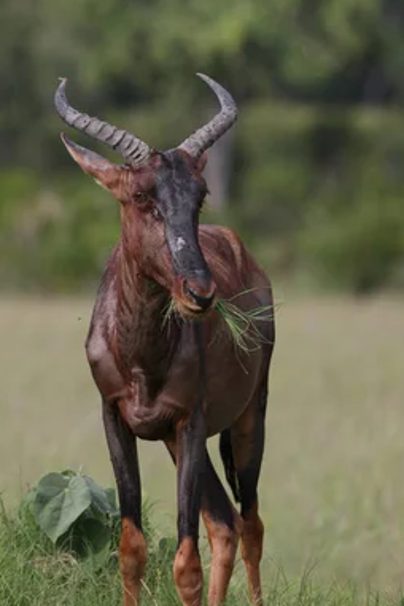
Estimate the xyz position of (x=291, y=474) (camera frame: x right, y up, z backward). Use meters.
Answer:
(0.81, -1.54, -30.40)

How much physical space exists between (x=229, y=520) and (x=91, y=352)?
162 cm

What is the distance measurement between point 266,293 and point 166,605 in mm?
2021

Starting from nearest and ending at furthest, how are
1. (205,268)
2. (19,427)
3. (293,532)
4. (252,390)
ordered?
(205,268)
(252,390)
(293,532)
(19,427)

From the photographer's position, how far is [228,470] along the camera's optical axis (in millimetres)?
17647

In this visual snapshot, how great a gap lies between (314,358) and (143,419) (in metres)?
32.7

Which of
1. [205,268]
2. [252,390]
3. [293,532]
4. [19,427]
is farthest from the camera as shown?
[19,427]

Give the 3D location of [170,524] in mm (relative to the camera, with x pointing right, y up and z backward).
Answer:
(-214, -1527, -23386)

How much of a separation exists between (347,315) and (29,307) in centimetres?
686

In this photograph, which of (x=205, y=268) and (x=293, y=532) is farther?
(x=293, y=532)

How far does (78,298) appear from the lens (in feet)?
245

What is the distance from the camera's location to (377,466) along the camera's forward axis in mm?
30309

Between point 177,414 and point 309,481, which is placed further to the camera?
point 309,481

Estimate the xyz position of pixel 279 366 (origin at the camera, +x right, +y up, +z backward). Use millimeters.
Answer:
(1042, -859, -45727)

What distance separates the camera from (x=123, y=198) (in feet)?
47.9

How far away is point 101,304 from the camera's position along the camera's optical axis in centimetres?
1544

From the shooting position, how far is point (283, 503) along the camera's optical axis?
29.0m

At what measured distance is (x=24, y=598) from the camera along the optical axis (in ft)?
50.6

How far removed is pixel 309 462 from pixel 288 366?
14.0 metres

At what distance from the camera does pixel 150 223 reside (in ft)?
47.1

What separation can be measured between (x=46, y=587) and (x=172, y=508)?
13199 mm

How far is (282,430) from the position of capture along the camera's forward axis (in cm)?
3626

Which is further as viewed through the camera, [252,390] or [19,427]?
[19,427]
